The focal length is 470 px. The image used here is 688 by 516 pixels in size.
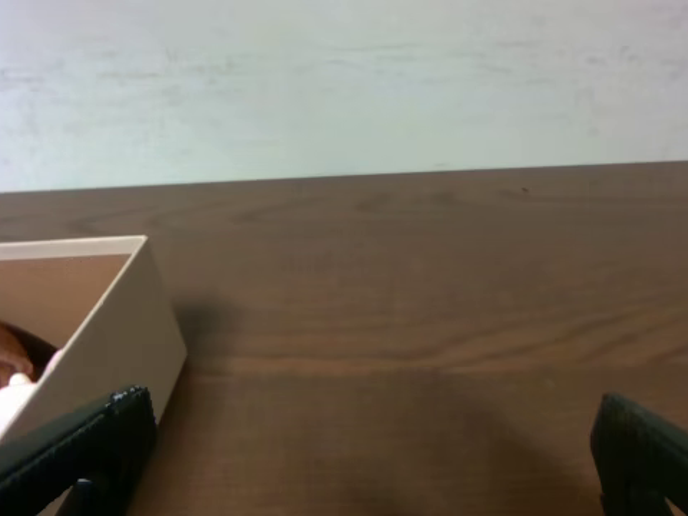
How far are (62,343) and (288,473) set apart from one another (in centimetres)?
19.6

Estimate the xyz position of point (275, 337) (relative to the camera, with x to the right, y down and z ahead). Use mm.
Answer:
(-52, 61, 361)

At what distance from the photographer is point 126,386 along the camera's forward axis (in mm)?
256

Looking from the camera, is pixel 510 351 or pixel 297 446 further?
pixel 510 351

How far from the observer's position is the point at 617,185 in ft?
1.769

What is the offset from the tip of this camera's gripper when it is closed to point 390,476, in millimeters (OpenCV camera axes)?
(21, 86, 160)

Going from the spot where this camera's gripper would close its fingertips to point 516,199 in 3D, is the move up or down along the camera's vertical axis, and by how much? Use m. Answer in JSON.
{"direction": "up", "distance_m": 0.101}

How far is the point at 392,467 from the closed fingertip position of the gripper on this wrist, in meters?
0.186

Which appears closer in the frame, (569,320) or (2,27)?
(569,320)

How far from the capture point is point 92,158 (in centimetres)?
61.0

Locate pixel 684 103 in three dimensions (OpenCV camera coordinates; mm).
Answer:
(420, -190, 547)

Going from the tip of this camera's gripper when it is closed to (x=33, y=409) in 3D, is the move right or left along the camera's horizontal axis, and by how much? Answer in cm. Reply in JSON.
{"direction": "left", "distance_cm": 12.3}

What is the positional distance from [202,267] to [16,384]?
21.7 cm

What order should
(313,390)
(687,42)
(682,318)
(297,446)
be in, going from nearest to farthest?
(297,446)
(313,390)
(682,318)
(687,42)

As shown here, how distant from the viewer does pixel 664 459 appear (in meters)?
0.070

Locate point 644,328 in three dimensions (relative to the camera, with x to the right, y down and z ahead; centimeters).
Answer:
(22.3, 5.3, 33.3)

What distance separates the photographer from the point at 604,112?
0.557 meters

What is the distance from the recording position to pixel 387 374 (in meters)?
0.318

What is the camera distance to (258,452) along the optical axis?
276mm

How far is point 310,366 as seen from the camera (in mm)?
331

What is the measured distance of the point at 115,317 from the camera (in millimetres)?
249

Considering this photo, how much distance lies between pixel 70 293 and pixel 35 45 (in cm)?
38.9

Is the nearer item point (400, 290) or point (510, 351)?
point (510, 351)

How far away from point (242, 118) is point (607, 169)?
46.6 cm

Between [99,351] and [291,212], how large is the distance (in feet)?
1.060

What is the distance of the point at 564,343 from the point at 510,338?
3.7cm

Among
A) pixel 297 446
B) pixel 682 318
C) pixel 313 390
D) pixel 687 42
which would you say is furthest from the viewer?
pixel 687 42
